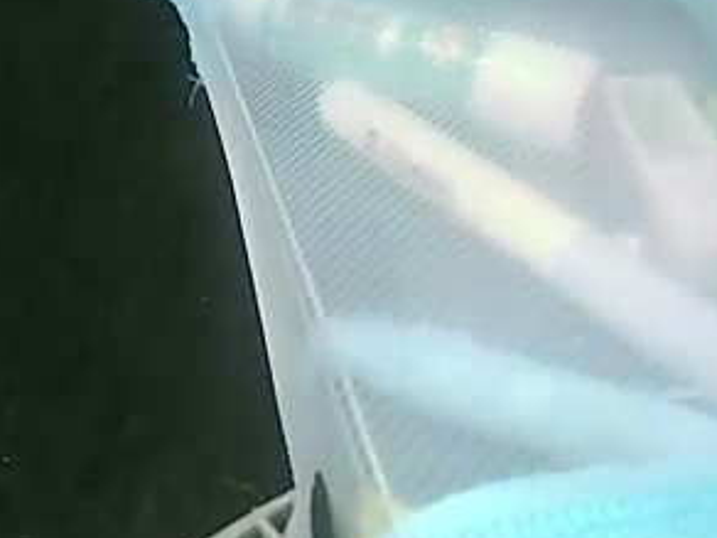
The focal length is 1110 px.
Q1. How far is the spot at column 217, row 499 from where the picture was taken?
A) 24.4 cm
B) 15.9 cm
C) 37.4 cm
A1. A) 24.4 cm

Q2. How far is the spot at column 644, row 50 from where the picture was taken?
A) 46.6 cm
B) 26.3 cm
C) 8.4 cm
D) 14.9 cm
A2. B) 26.3 cm

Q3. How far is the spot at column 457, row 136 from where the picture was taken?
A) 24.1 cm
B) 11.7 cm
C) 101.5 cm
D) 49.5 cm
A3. A) 24.1 cm

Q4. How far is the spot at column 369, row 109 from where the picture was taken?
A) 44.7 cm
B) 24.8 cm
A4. B) 24.8 cm

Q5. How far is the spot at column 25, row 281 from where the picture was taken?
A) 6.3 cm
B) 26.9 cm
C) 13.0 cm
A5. B) 26.9 cm

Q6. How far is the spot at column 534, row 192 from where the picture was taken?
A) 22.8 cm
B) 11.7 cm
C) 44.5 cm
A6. A) 22.8 cm

